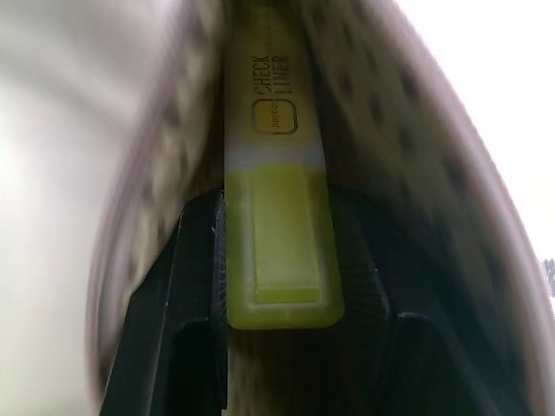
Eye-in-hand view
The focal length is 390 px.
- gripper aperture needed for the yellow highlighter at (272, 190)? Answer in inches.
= 0.9
